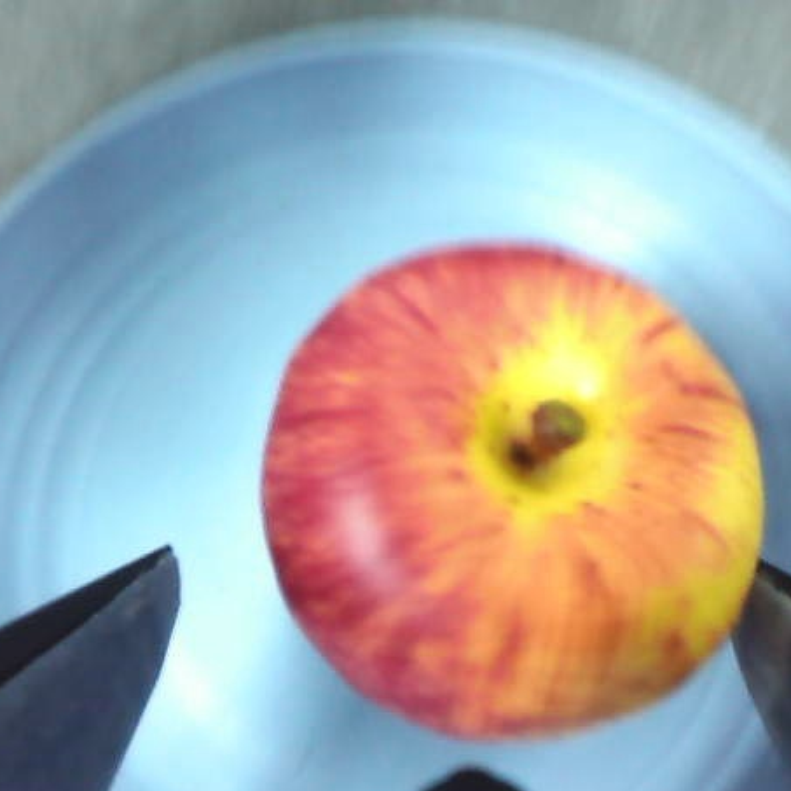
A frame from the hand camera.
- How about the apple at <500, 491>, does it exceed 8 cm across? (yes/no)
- no
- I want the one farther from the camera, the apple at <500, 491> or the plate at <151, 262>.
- I think the plate.
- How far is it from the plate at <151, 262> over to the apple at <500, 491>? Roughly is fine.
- About 0.12 m, straight-line.
